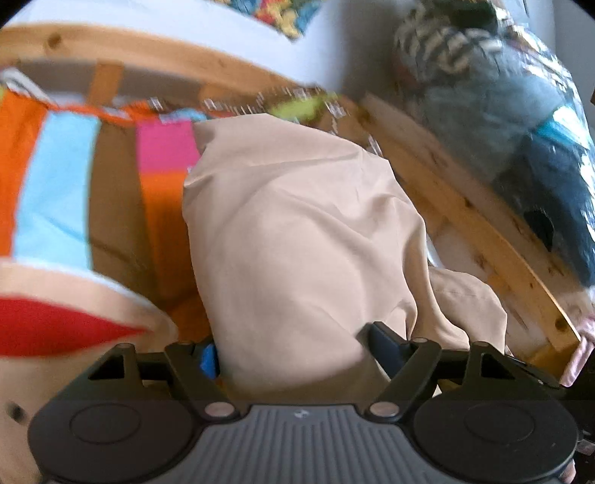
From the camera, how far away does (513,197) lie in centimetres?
37.6

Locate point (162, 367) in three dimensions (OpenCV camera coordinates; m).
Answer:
(-0.045, 0.041, 0.079)

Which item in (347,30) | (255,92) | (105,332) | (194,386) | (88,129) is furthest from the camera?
(347,30)

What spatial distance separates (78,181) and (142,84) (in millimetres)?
206

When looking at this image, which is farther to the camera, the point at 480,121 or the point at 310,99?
the point at 310,99

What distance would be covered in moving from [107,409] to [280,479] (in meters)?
0.04

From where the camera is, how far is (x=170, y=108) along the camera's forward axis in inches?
15.12

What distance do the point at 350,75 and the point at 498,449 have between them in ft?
2.44

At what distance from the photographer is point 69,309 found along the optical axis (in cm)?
16.2

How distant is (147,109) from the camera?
0.36 meters

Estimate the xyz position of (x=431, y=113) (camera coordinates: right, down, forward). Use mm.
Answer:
(258, -253, 460)

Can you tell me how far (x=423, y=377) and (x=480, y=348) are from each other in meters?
0.03

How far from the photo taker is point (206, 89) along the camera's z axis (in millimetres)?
404

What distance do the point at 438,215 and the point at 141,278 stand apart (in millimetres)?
505

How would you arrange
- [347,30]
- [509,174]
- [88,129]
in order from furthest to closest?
[347,30], [509,174], [88,129]

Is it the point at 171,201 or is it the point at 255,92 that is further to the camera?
the point at 255,92

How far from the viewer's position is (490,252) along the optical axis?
0.43m

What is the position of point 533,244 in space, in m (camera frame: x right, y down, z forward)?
(0.426, -0.004, 0.374)

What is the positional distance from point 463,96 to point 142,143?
1.683 feet

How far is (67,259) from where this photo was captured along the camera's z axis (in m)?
0.19

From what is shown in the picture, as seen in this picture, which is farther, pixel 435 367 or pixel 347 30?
pixel 347 30

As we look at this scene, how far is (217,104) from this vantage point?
420 millimetres

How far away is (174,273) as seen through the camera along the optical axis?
24.7 centimetres
